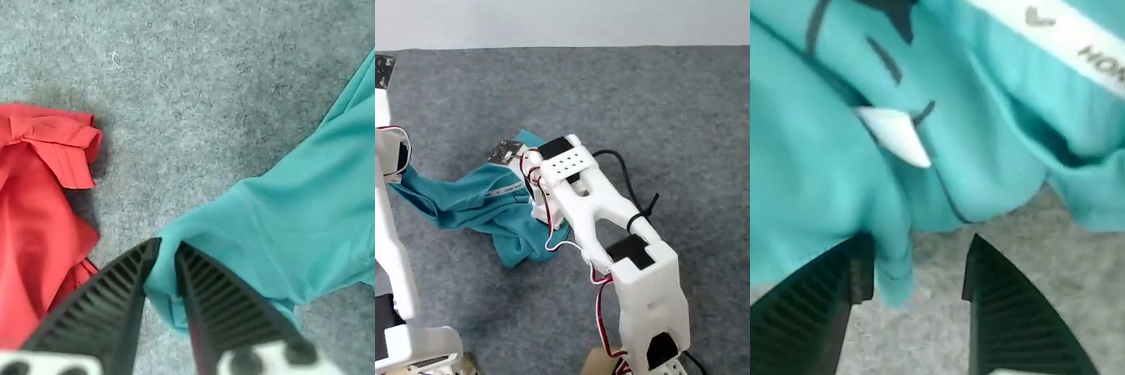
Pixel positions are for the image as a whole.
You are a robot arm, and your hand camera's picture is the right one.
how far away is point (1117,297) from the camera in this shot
14.9 centimeters

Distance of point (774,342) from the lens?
8.6 centimeters

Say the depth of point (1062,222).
13.4 centimeters

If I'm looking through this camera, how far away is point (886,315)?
15.3 centimeters

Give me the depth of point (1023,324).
9.6 centimeters

